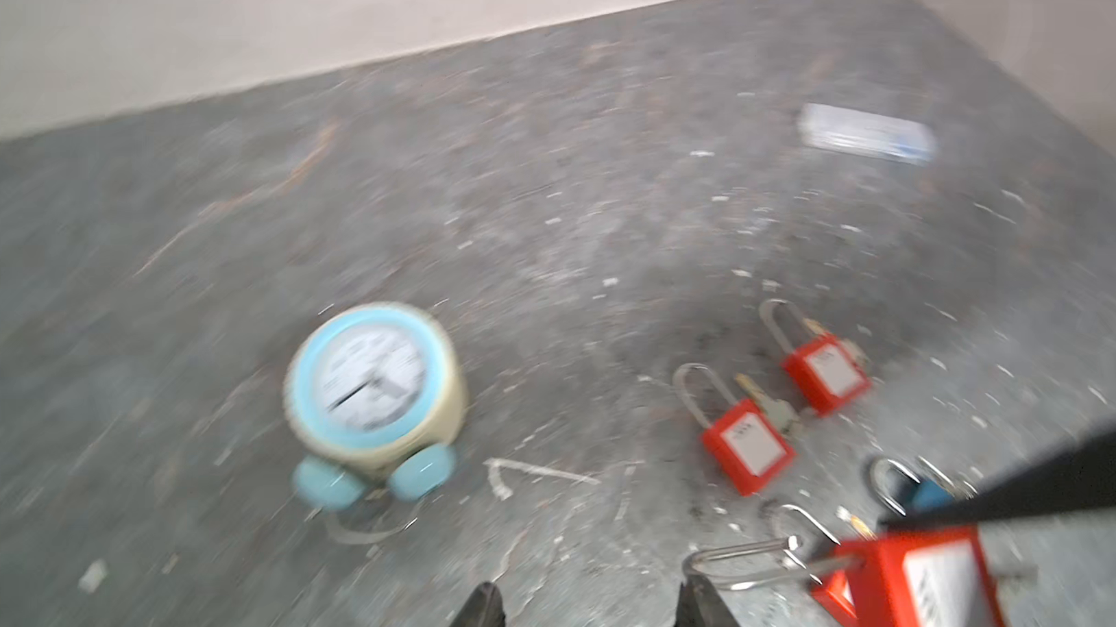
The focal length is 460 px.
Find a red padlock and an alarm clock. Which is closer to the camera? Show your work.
Red padlock: at (750, 449), depth ~ 29.0 cm
Alarm clock: at (375, 395), depth ~ 24.7 cm
Compare the depths: 24.7 < 29.0
Answer: alarm clock
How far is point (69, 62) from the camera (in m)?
0.336
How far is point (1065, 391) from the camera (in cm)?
37.0
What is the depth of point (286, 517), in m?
0.257
